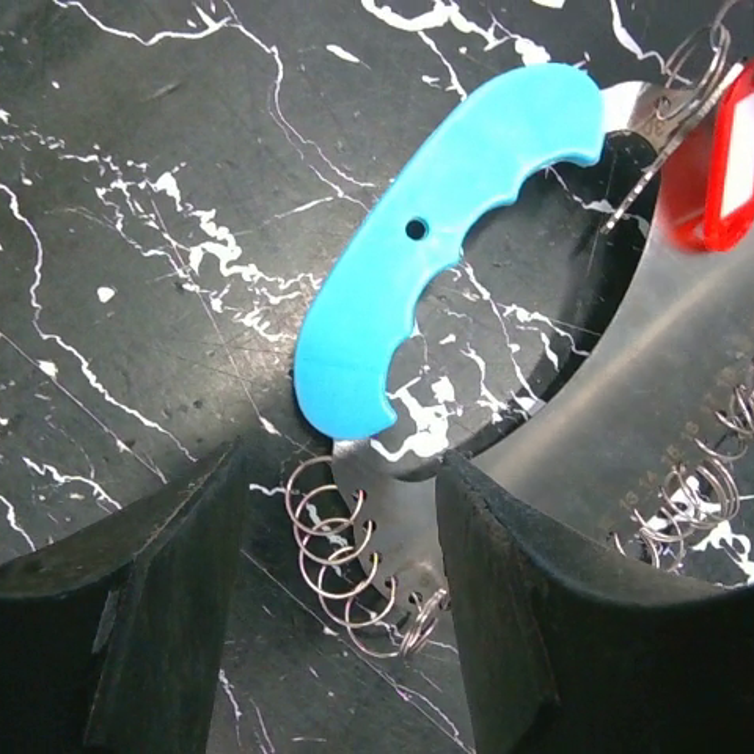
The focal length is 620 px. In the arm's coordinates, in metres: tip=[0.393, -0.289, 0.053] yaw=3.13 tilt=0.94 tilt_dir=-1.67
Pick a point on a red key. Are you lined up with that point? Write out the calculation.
Red key: at (728, 150)
Where the gripper would land if lowered straight down: (322, 452)
Gap right in the picture ≈ 0.095 m
Gap up in the picture ≈ 0.077 m
Picture right, in the arm's axes = (cos(yaw), sin(yaw)) = (cos(3.13), sin(3.13)) = (-1.000, 0.012)
Picture up, in the arm's axes = (-sin(yaw), cos(yaw)) = (-0.012, -1.000)
Move = gap right * picture right + gap up * picture up = 0.095 * (-1.000, 0.012) + 0.077 * (-0.012, -1.000) = (-0.096, -0.076) m
Target = tip + move = (0.393, -0.289) + (-0.096, -0.076) = (0.297, -0.365) m
Distance to move = sqrt((-0.096)^2 + (-0.076)^2) = 0.122 m
Lined up (within 0.02 m)? 0.122 >= 0.02, so no
